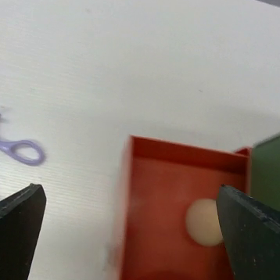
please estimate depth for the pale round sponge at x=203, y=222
27.2cm
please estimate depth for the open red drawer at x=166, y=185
30.1cm
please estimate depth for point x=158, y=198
29.7cm
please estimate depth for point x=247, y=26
44.7cm
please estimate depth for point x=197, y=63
41.5cm
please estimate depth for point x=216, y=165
29.3cm
